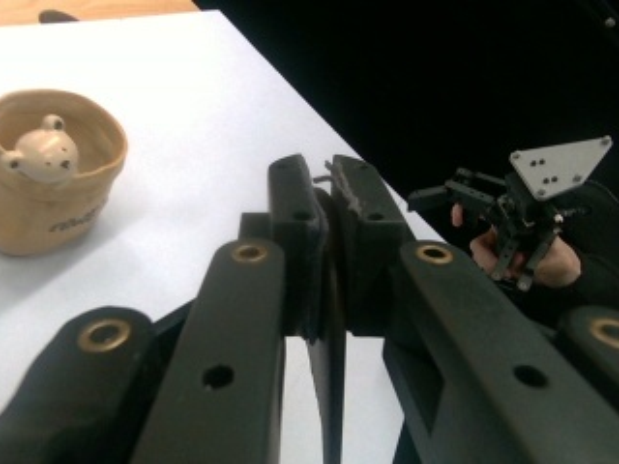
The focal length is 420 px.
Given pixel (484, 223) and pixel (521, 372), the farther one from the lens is pixel (484, 223).
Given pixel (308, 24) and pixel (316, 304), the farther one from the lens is pixel (308, 24).
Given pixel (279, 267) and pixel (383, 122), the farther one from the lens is pixel (383, 122).
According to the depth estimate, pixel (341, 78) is 47.0 in from the camera.
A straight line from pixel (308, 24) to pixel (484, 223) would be 35.8 in long.
